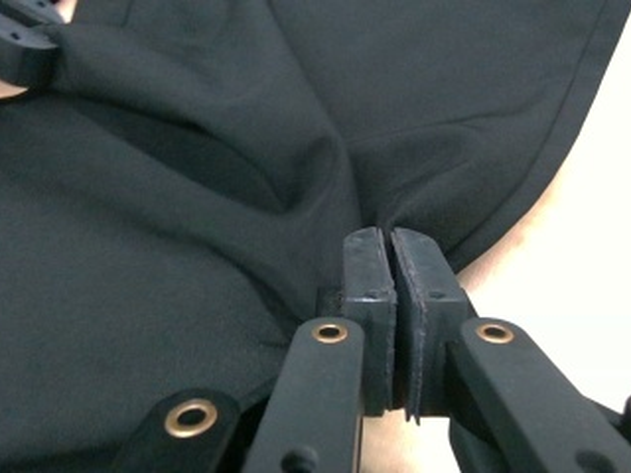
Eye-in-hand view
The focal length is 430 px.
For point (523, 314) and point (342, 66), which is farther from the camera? point (342, 66)
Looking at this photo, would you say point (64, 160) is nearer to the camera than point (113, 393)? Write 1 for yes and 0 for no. 0
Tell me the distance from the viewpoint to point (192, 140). ~6.3 in
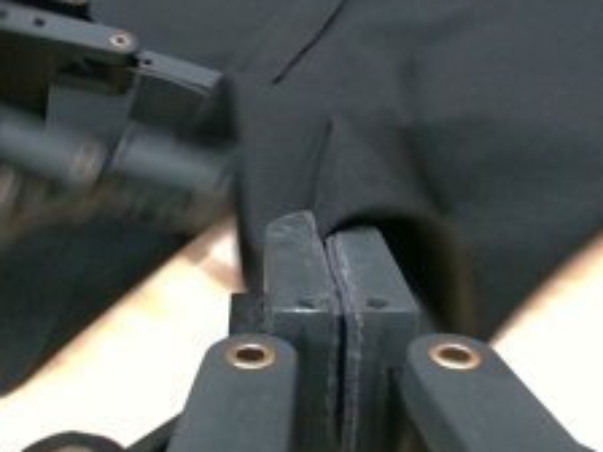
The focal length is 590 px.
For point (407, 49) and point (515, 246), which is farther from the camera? point (407, 49)
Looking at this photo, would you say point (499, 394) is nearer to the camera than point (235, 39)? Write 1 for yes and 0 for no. 1
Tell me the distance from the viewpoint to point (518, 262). ~7.5 in
